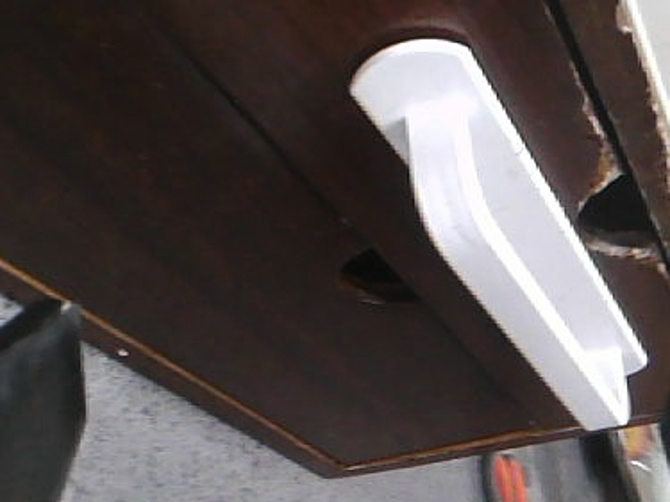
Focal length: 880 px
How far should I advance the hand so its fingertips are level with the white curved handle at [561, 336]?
10.3 centimeters

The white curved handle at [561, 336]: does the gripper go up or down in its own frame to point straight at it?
Down

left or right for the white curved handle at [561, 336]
Right

